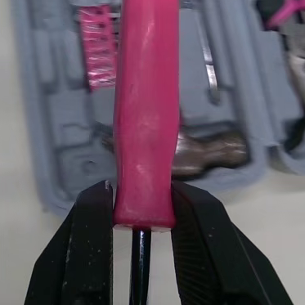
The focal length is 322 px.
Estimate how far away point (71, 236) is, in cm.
6.8
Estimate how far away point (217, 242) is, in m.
0.07
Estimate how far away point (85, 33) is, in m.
0.17
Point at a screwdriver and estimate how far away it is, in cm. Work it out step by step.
Location: (144, 89)
Edges: (116, 162), (172, 162)
Span in the image = 172 - 116 = 56 px
True span ≈ 1.7 cm
Distance = focal length * true span / span in the image = 322 * 1.7 / 56 = 9.8 cm
